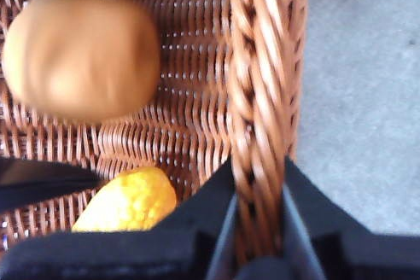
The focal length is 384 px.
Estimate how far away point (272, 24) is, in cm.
9.9
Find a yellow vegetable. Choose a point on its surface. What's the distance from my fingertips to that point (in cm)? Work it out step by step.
Where the fingertips would meet: pixel (266, 175), depth ≈ 12.3 cm
Yellow vegetable: pixel (129, 202), depth ≈ 17.3 cm
Ahead = object depth − fingertip depth = 17.3 − 12.3 = 5.0 cm
Right of the fingertips ≈ -6.1 cm
Down from the fingertips ≈ 2.4 cm
Straight-line distance = √(ahead² + right² + down²) = √(5.0² + (-6.1)² + 2.4²) = 8.2 cm
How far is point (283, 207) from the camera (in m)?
0.101
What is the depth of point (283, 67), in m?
0.102
